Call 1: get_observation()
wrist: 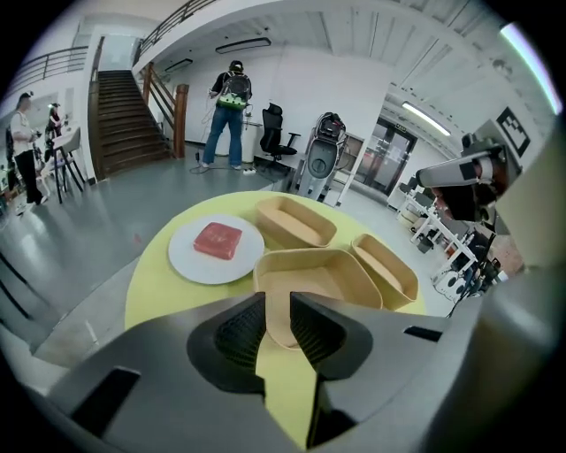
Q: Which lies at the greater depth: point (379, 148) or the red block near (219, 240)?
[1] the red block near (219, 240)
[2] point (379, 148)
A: [2] point (379, 148)
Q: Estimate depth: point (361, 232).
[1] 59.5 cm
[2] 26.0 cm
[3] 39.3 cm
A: [3] 39.3 cm
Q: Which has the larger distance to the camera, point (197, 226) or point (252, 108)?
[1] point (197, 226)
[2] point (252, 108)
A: [2] point (252, 108)
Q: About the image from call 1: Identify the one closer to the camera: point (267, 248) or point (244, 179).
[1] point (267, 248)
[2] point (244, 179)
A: [1] point (267, 248)
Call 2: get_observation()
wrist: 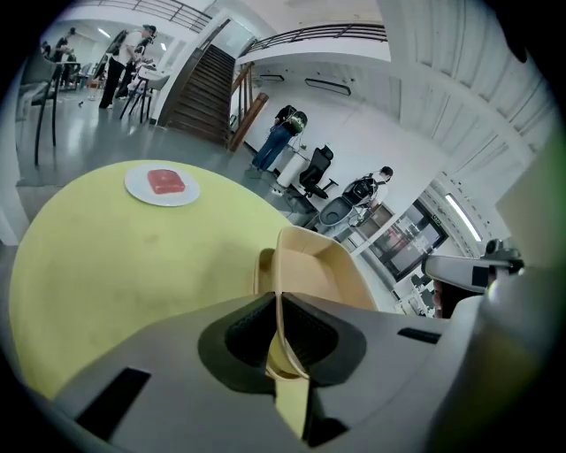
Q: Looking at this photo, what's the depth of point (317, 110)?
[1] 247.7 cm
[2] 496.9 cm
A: [1] 247.7 cm
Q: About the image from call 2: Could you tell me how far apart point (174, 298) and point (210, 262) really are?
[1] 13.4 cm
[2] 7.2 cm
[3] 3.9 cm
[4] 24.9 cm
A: [2] 7.2 cm
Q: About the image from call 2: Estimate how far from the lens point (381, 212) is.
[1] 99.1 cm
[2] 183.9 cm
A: [2] 183.9 cm
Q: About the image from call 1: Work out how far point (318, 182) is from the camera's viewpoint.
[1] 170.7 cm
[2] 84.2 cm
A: [1] 170.7 cm
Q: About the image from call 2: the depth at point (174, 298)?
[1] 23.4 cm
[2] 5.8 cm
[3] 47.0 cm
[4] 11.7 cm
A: [4] 11.7 cm
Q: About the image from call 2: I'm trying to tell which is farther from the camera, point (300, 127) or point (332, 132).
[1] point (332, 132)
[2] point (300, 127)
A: [1] point (332, 132)
